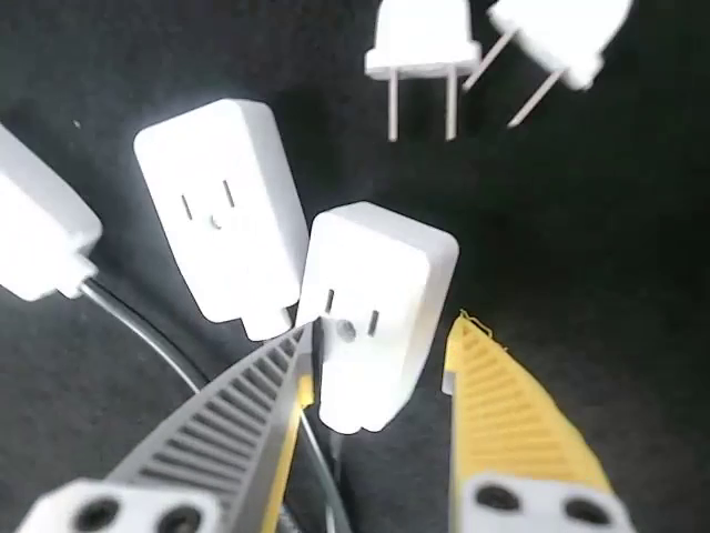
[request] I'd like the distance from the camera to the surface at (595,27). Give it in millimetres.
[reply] 102 millimetres.
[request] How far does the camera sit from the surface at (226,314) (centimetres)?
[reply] 13 centimetres.
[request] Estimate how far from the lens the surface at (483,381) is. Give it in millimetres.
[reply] 104 millimetres.
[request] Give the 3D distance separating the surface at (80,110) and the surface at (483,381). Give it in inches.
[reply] 5 inches.
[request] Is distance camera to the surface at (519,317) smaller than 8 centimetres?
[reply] No.
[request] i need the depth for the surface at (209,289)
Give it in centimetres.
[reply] 13 centimetres.
